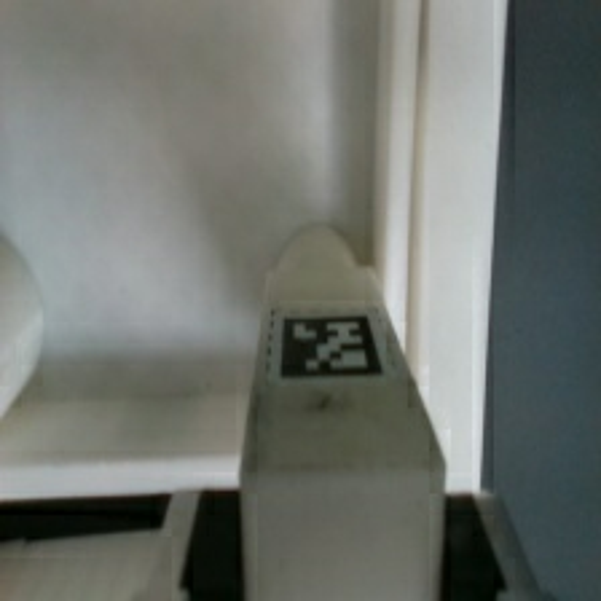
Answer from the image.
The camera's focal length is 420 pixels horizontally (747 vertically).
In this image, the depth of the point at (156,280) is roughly 5.9 in.
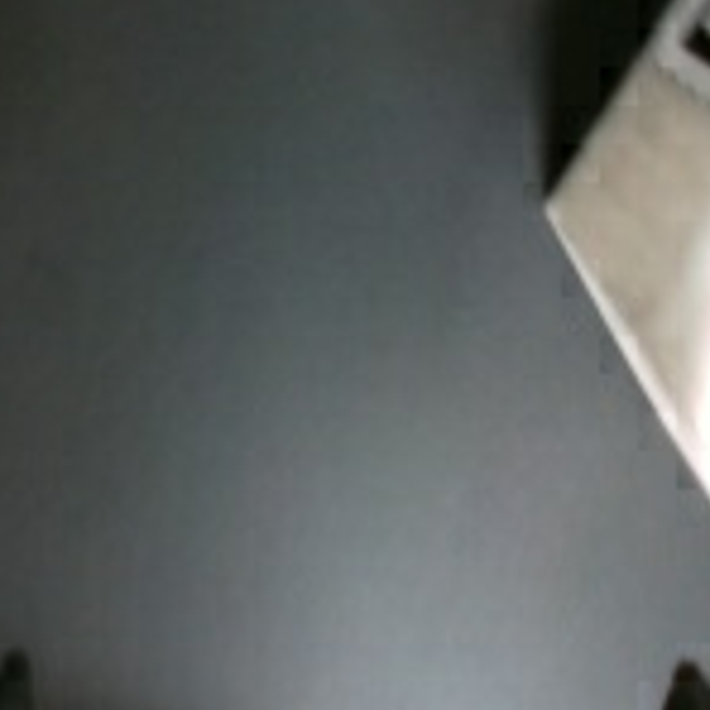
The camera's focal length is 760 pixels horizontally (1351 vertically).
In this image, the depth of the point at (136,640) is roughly 4.9 in.
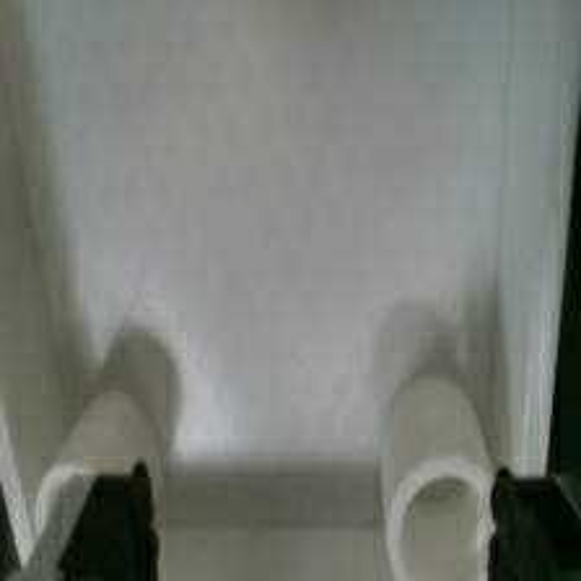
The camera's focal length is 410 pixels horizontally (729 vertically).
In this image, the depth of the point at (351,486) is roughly 5.8 in.
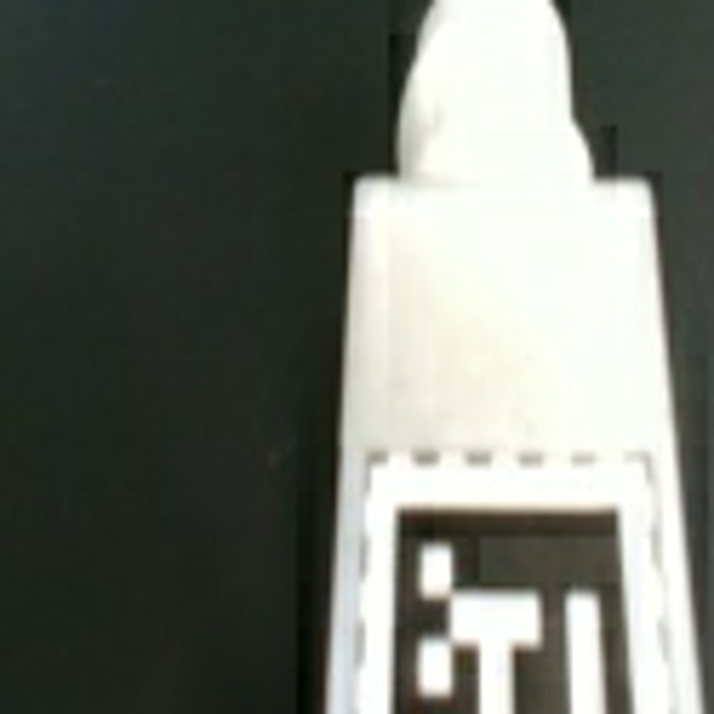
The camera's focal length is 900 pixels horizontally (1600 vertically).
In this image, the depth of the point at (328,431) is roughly 5.4 in.
